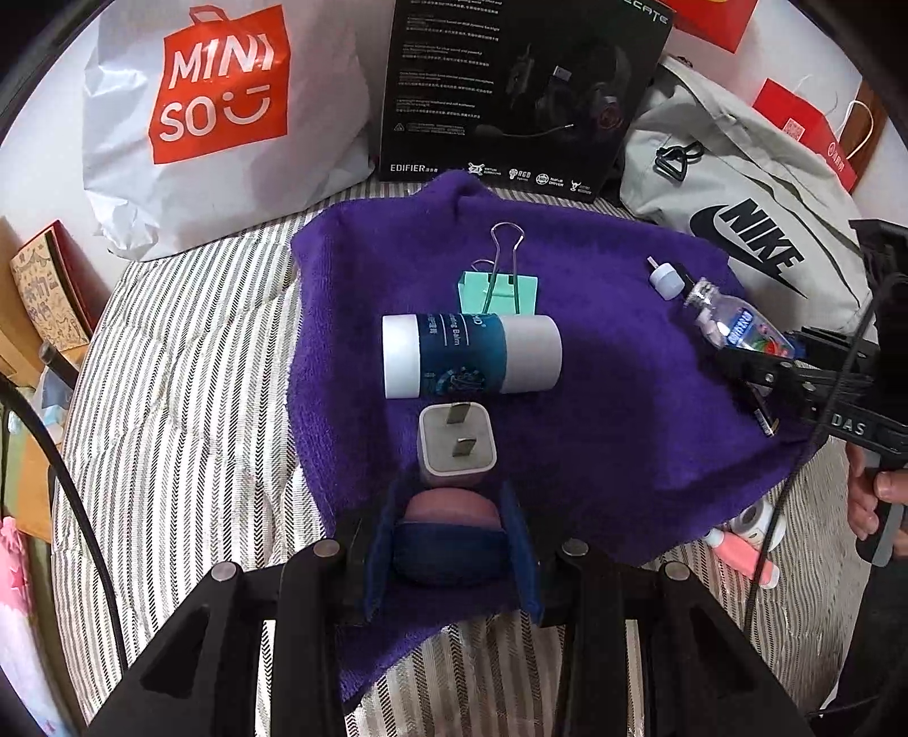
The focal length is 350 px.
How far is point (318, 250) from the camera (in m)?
0.159
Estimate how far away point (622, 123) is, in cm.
20.9
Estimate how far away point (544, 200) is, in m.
0.280
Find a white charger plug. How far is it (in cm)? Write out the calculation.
Location: (455, 446)
Edge pixels: (417, 449), (494, 442)
Span in the image = √((494 − 417)² + (449 − 442)²) = 77 px
True span ≈ 2.8 cm
Distance from the camera = focal length × true span ÷ span in the image = 350 × 2.8 ÷ 77 = 12.7 cm
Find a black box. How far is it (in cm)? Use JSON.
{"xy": [480, 116], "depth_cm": 20.9}
